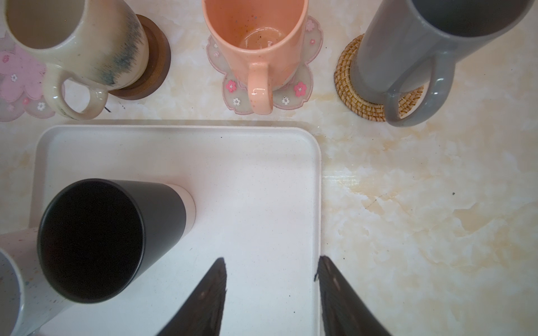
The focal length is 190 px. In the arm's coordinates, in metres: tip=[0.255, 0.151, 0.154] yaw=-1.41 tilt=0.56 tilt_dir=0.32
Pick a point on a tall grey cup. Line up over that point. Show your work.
Tall grey cup: pixel (407, 49)
Where the gripper would land: (280, 214)
Error right in the picture ≈ 0.099 m
Error up in the picture ≈ 0.132 m
Picture right, in the arm's axes = (cos(yaw), sin(yaw)) = (cos(-1.41), sin(-1.41)) = (0.160, -0.987)
Picture up, in the arm's axes = (-sin(yaw), cos(yaw)) = (0.987, 0.160)
Move = error right * picture right + error up * picture up = 0.099 * (0.160, -0.987) + 0.132 * (0.987, 0.160) = (0.146, -0.077) m
Target = tip + move = (0.255, 0.151) + (0.146, -0.077) = (0.401, 0.074) m
Distance to move = sqrt(0.146^2 + (-0.077)^2) = 0.165 m
Lined up already (within 0.02 m)? 0.165 >= 0.02, so no
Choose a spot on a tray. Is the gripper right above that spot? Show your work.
Tray: pixel (262, 174)
Where the gripper would land: (280, 214)
Error right in the picture ≈ -0.023 m
Error up in the picture ≈ 0.046 m
Picture right, in the arm's axes = (cos(yaw), sin(yaw)) = (cos(-1.41), sin(-1.41)) = (0.160, -0.987)
Picture up, in the arm's axes = (-sin(yaw), cos(yaw)) = (0.987, 0.160)
Move = error right * picture right + error up * picture up = -0.023 * (0.160, -0.987) + 0.046 * (0.987, 0.160) = (0.042, 0.030) m
Target = tip + move = (0.255, 0.151) + (0.042, 0.030) = (0.297, 0.181) m
Distance to move = sqrt(0.042^2 + 0.030^2) = 0.052 m
Lined up (within 0.02 m)? 0.052 >= 0.02, so no
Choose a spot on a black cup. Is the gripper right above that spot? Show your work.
Black cup: pixel (96, 238)
Where the gripper would land: (280, 214)
Error right in the picture ≈ -0.171 m
Error up in the picture ≈ -0.012 m
Picture right, in the arm's axes = (cos(yaw), sin(yaw)) = (cos(-1.41), sin(-1.41)) = (0.160, -0.987)
Picture up, in the arm's axes = (-sin(yaw), cos(yaw)) = (0.987, 0.160)
Move = error right * picture right + error up * picture up = -0.171 * (0.160, -0.987) + (-0.012) * (0.987, 0.160) = (-0.039, 0.167) m
Target = tip + move = (0.255, 0.151) + (-0.039, 0.167) = (0.216, 0.318) m
Distance to move = sqrt((-0.039)^2 + 0.167^2) = 0.171 m
Lined up (within 0.02 m)? 0.171 >= 0.02, so no
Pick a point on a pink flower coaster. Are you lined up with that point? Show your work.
Pink flower coaster: pixel (302, 84)
Where the gripper would land: (280, 214)
Error right in the picture ≈ 0.030 m
Error up in the picture ≈ 0.155 m
Picture right, in the arm's axes = (cos(yaw), sin(yaw)) = (cos(-1.41), sin(-1.41)) = (0.160, -0.987)
Picture up, in the arm's axes = (-sin(yaw), cos(yaw)) = (0.987, 0.160)
Move = error right * picture right + error up * picture up = 0.030 * (0.160, -0.987) + 0.155 * (0.987, 0.160) = (0.158, -0.005) m
Target = tip + move = (0.255, 0.151) + (0.158, -0.005) = (0.413, 0.146) m
Distance to move = sqrt(0.158^2 + (-0.005)^2) = 0.158 m
Lined up (within 0.02 m)? 0.158 >= 0.02, so no
